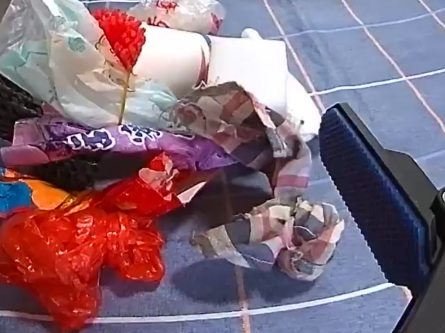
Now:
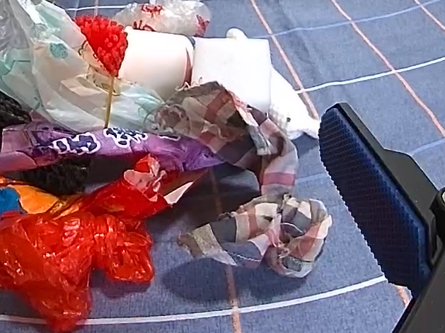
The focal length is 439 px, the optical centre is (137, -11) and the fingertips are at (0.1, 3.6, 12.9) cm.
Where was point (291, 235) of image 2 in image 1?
[304, 238]
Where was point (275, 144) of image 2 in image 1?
[291, 147]
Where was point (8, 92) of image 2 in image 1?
[21, 85]
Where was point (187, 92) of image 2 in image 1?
[205, 91]
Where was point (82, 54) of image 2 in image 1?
[99, 49]
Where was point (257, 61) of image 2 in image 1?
[274, 63]
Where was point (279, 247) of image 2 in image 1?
[292, 250]
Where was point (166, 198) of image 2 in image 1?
[179, 197]
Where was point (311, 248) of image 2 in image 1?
[323, 251]
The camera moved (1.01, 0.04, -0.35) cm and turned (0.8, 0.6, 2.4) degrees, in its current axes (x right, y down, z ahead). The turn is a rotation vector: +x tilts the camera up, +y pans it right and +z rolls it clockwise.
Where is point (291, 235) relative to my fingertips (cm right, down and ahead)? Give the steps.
In image 1: (304, 238)
Lens distortion: too large to triangulate
Depth by eye ≈ 18.9 cm
Right of the camera ≈ 7.9 cm
Down from the camera ≈ 12.6 cm
From the fingertips = (right, down, depth) - fingertips = (7.9, 12.6, 18.9) - (0.1, 3.6, 12.9) = (7.8, 9.0, 6.0) cm
Between the fingers? no
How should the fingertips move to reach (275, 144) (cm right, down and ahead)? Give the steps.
In image 1: (291, 147)
Lens distortion: too large to triangulate
Depth by eye ≈ 22.3 cm
Right of the camera ≈ 7.6 cm
Down from the camera ≈ 8.6 cm
From the fingertips = (right, down, depth) - fingertips = (7.6, 8.6, 22.3) - (0.1, 3.6, 12.9) = (7.5, 5.0, 9.4) cm
Between the fingers? no
